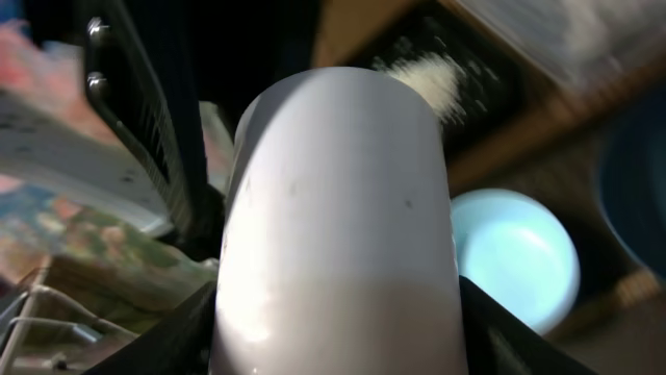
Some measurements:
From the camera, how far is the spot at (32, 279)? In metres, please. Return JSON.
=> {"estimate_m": 1.281}
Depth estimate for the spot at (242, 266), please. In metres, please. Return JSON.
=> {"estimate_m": 0.079}
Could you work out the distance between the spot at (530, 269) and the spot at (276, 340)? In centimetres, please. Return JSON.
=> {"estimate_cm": 28.4}
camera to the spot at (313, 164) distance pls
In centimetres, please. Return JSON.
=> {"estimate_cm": 8.5}
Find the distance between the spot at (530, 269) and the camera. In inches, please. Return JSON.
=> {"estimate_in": 11.2}
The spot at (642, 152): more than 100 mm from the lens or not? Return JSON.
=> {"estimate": true}
